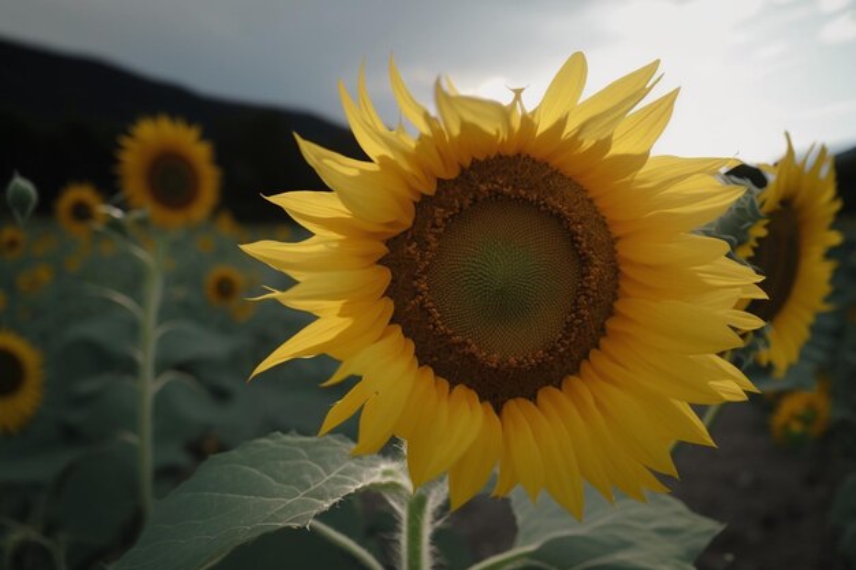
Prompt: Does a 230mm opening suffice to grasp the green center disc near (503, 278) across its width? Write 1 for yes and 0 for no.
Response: 1

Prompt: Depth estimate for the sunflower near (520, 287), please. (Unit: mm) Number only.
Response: 496

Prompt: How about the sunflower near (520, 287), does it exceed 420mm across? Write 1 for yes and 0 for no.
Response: 0

